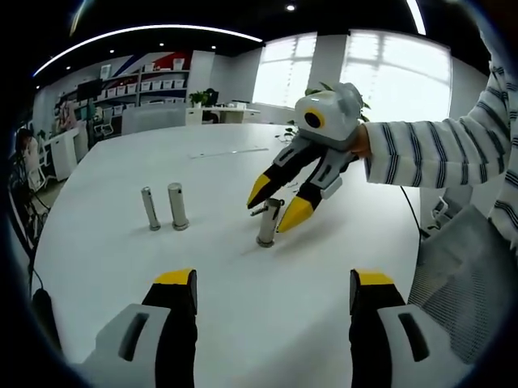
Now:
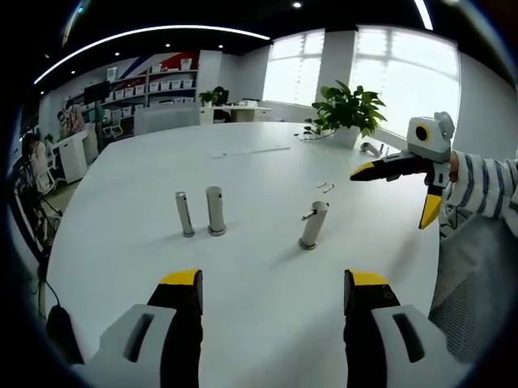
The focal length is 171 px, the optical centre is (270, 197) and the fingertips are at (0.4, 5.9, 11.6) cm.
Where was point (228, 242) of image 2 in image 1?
[191, 237]
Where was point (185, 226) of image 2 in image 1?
[152, 221]
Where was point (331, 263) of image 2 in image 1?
[289, 260]
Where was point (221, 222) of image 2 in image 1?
[183, 217]
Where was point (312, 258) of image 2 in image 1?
[269, 255]
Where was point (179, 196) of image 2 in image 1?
[144, 191]
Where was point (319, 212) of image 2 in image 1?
[270, 208]
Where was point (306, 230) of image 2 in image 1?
[262, 227]
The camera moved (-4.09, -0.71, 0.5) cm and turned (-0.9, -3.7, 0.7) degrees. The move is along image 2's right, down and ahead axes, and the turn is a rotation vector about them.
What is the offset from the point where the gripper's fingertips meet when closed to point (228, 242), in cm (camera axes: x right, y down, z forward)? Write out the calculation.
Match in image 1: (191, 237)
Lens distortion: too large to triangulate
Depth ≈ 21.3 cm
Right of the camera ≈ -5.5 cm
Down from the camera ≈ 5.9 cm
From the fingertips = (right, down, depth) − fingertips = (-5.5, 5.9, 21.3) − (0.4, 5.9, 11.6) = (-5.9, 0.0, 9.7) cm
Between the fingers? no
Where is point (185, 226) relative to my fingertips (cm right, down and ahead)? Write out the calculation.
Match in image 1: (152, 221)
Lens distortion: too large to triangulate
Depth ≈ 20.2 cm
Right of the camera ≈ -11.1 cm
Down from the camera ≈ 3.8 cm
From the fingertips = (right, down, depth) − fingertips = (-11.1, 3.8, 20.2) − (0.4, 5.9, 11.6) = (-11.5, -2.1, 8.6) cm
Between the fingers? no
